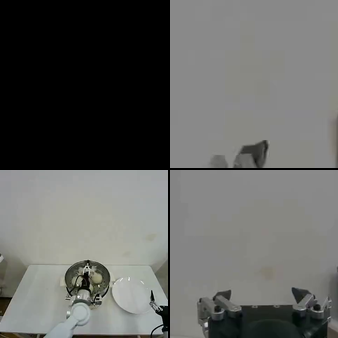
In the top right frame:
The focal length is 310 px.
What's the depth of the point at [276, 95] in this frame?
[1] 118 millimetres
[2] 194 millimetres
[3] 525 millimetres
[4] 319 millimetres
[3]
In this picture, how far from the camera is the point at [280, 87]?
[1] 328 millimetres
[2] 835 millimetres
[3] 524 millimetres
[4] 1331 millimetres
[3]
Between the point at [280, 87] and the point at [244, 123], how far is it?
[1] 126 millimetres
[2] 88 millimetres
[3] 181 millimetres
[4] 61 millimetres
[2]
